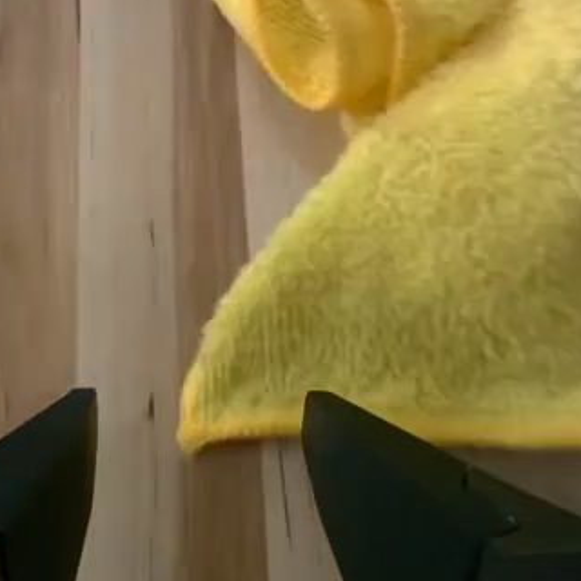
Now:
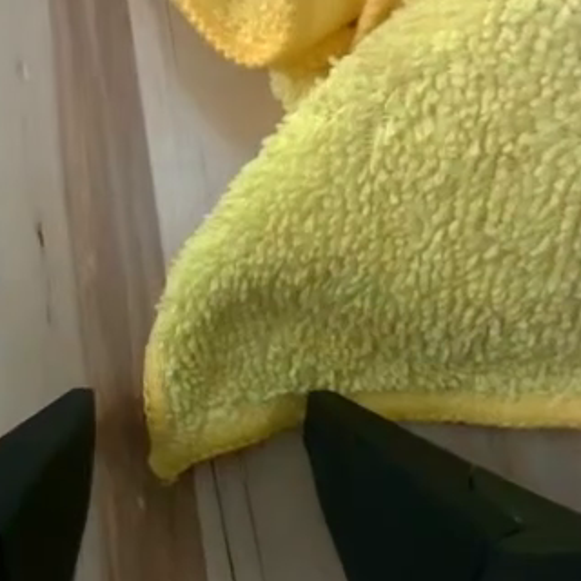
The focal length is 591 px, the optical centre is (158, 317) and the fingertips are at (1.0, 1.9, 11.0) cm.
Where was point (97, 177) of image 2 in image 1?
[199, 189]
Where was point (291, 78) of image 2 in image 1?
[354, 120]
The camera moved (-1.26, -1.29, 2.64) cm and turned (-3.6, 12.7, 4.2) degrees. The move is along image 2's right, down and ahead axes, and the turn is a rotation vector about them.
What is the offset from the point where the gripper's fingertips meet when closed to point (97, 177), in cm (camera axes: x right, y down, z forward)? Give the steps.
Match in image 1: (199, 189)
Lens distortion: small
Without the rotation = (199, 189) rotated by (3.6, -12.7, -4.2) degrees = (56, 150)
Parallax in x = 56 - 97 = -41 px
Pixels from centre = 56 - 158 = -102 px
Depth = (focal length * move right - pixels from centre * move ahead) / parallax = (591 * (-1.26) - (-102) * 2.64) / (-41) = (-744.66 - (-269.28)) / (-41) = -475.38 / (-41) = 11.6 cm
Right of the camera = (x - centre x) * depth / focal length = (97 - 158) * 11.6 / 591 = -1.2 cm
Down from the camera = (y - centre y) * depth / focal length = (177 - 317) * 11.6 / 591 = -2.7 cm
From the fingertips = (right, down, depth) - fingertips = (-1.2, -2.7, 11.6) - (1.0, 1.9, 11.0) = (-2.2, -4.6, 0.6) cm
Would the fingertips close on that exact spot? no
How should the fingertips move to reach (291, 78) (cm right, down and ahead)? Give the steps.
Match in image 1: (354, 120)
Lens distortion: small
Without the rotation = (354, 120) rotated by (3.6, -12.7, -4.2) degrees = (204, 79)
Parallax in x = 204 - 291 = -87 px
Pixels from centre = 204 - 158 = 46 px
Depth = (focal length * move right - pixels from centre * move ahead) / parallax = (591 * (-1.26) - 46 * 2.64) / (-87) = (-744.66 - 121.44) / (-87) = -866.1 / (-87) = 10.0 cm
Right of the camera = (x - centre x) * depth / focal length = (291 - 158) * 10.0 / 591 = 2.3 cm
Down from the camera = (y - centre y) * depth / focal length = (78 - 317) * 10.0 / 591 = -4.0 cm
From the fingertips = (right, down, depth) - fingertips = (2.3, -4.0, 10.0) - (1.0, 1.9, 11.0) = (1.3, -5.9, -1.0) cm
Would the fingertips close on that exact spot? no
